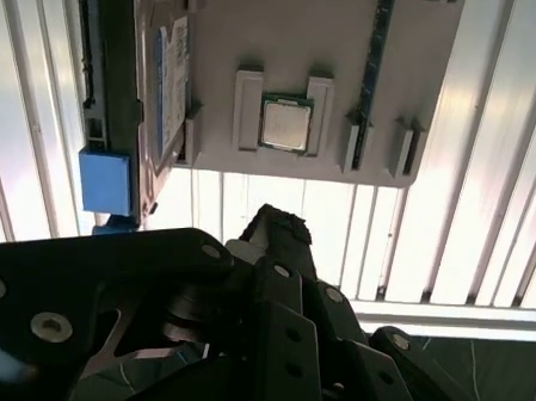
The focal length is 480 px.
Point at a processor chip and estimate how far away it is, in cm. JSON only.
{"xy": [285, 116], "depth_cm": 32.1}
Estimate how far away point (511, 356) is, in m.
1.44
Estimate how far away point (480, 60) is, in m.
0.31
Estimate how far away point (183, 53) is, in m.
0.27
